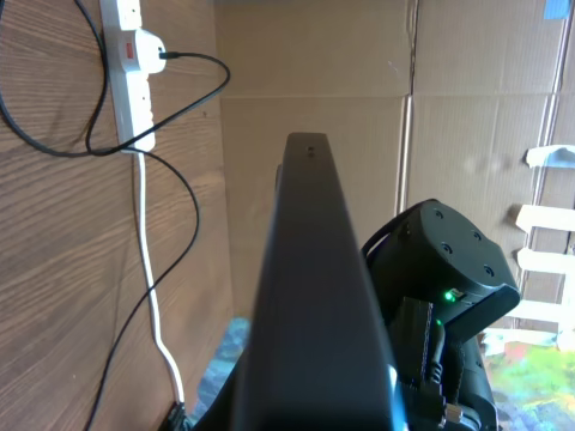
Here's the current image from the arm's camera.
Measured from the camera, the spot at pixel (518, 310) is 101 centimeters away.
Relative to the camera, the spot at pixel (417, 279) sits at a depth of 19 centimeters.
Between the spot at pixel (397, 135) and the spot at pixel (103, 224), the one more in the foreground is the spot at pixel (103, 224).
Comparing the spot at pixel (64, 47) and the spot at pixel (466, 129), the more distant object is the spot at pixel (466, 129).
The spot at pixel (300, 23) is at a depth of 87 centimeters.
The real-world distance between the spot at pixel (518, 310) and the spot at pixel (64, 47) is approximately 112 centimeters.
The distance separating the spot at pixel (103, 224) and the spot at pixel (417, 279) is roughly 41 centimeters.
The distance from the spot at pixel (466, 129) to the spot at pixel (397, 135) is 16 centimeters.
